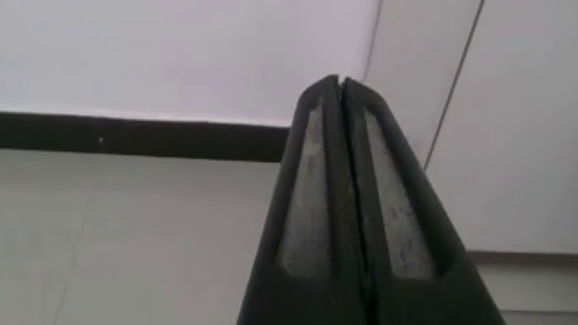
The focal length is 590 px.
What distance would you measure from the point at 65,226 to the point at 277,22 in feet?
1.39

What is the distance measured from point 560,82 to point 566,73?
11 mm

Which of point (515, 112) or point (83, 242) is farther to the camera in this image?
point (83, 242)

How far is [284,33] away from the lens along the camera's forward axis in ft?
2.73

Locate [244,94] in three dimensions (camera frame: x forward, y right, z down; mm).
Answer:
(903, -70, -106)

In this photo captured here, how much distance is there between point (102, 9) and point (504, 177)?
56.2cm

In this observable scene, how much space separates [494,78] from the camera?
0.55 m

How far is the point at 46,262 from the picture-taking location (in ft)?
2.69

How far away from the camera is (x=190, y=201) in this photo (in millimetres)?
912

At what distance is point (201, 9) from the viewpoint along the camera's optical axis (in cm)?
80.2

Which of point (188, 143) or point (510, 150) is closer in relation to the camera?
point (510, 150)

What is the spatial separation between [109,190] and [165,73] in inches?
7.96

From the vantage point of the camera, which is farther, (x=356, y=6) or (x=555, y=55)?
(x=356, y=6)

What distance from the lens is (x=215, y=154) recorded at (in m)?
0.96

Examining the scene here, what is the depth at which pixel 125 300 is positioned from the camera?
2.611 feet

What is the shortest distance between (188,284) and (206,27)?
0.36m

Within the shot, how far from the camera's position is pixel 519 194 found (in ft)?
2.22

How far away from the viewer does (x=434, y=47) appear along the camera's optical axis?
55.6 cm

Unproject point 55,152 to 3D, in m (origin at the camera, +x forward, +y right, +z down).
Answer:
(0.937, -0.374, -0.017)

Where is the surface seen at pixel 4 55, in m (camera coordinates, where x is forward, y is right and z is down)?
(0.828, -0.407, -0.154)

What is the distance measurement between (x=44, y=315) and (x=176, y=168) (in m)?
0.29
